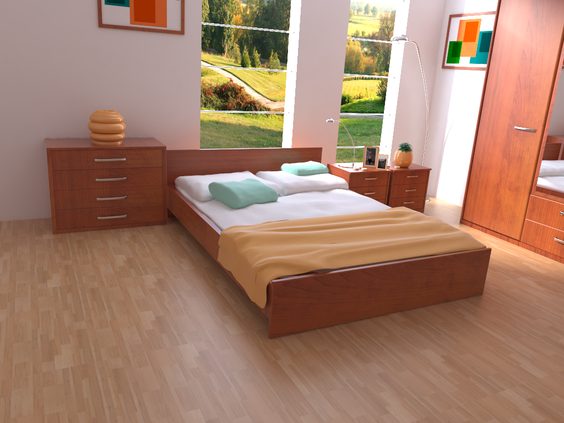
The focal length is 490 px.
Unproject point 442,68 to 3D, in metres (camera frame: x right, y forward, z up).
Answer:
(1.65, 5.02, 1.47)

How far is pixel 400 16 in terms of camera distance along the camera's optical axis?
488 centimetres

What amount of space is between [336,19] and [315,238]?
8.43 ft

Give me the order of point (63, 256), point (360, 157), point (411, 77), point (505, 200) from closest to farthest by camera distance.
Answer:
point (63, 256) → point (505, 200) → point (411, 77) → point (360, 157)

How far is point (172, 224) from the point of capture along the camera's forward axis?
385 cm

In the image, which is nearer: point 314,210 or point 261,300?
point 261,300

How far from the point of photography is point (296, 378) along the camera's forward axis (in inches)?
80.4

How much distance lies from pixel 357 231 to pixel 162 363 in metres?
1.36

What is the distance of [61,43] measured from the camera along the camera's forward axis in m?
3.53

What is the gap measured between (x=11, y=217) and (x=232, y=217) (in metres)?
1.85

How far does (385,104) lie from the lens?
517 centimetres

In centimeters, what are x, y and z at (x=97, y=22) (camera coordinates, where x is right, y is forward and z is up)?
(-136, 360, 139)

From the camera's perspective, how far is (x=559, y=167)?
351 centimetres

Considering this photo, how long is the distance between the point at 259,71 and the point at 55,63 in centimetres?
325

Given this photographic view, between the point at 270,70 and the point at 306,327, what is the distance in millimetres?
2719

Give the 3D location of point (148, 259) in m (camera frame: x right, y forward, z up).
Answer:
(-0.86, 3.15, -0.31)

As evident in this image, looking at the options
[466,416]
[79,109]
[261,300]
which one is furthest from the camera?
[79,109]

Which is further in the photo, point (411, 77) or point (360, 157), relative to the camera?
point (360, 157)

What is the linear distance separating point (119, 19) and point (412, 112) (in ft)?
9.87

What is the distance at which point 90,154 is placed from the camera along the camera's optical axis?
3444 mm

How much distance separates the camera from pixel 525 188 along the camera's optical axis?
378cm

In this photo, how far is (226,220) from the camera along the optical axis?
303 centimetres

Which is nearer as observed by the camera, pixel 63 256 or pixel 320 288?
pixel 320 288
